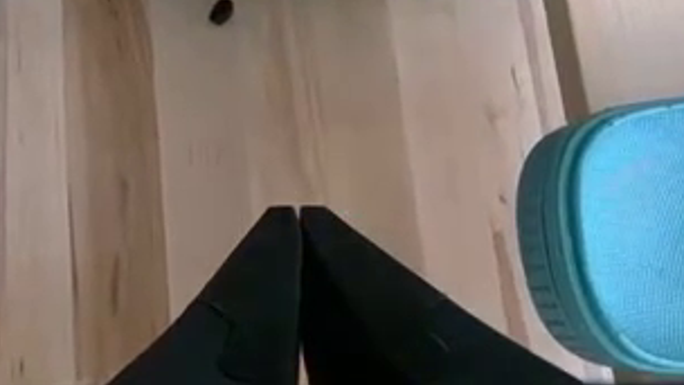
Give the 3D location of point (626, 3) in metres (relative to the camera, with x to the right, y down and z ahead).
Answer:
(0.102, -0.069, 0.274)

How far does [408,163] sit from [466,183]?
37 millimetres

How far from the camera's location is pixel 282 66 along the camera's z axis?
377mm

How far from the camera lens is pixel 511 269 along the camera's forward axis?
41.9 centimetres

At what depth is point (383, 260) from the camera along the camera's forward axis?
0.289ft

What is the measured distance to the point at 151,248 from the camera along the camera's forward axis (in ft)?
1.101

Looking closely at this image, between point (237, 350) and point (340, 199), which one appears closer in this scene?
point (237, 350)

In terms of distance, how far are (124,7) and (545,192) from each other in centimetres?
22.7

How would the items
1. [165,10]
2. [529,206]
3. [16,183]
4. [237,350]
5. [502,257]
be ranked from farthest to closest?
[502,257]
[165,10]
[16,183]
[529,206]
[237,350]

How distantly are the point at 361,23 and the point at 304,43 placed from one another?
0.037 meters

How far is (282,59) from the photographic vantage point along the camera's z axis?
1.240ft

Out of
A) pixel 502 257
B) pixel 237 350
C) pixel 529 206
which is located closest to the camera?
pixel 237 350

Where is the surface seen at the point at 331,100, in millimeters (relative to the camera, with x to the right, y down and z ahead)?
(-6, -49, 387)

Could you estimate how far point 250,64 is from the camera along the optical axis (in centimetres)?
37.0

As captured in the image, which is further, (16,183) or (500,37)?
(500,37)

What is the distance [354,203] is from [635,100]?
155mm

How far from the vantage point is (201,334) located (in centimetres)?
6.7

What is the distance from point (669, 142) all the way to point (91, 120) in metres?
0.238

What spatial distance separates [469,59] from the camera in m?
0.428

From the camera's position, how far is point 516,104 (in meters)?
0.437

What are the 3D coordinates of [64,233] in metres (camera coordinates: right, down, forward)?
(-0.126, 0.019, 0.319)

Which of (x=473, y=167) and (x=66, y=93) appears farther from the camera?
(x=473, y=167)

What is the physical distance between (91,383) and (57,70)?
14.4 centimetres
